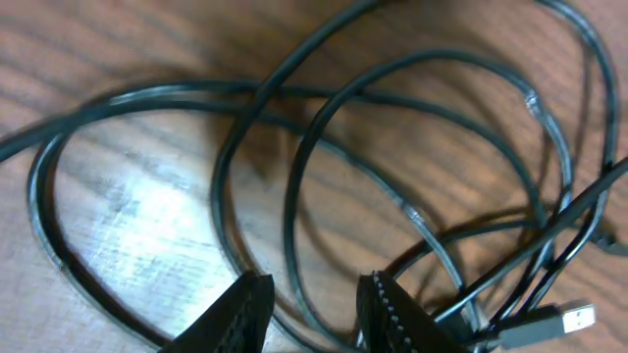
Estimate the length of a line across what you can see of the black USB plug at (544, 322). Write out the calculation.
Actual span ≈ 4.1 cm
Edge pixels: (498, 334), (594, 311)
Span in the image = √((594 - 498)² + (334 - 311)²) = 99 px
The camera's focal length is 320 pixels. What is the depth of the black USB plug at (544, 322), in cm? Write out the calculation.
Depth = focal length × actual span / span in the image = 320 × 4.1 / 99 = 13.3 cm
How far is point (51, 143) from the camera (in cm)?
10.5
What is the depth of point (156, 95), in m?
0.108
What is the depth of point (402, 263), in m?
0.150
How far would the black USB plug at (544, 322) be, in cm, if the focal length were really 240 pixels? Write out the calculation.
Depth = focal length × actual span / span in the image = 240 × 4.1 / 99 = 9.9 cm
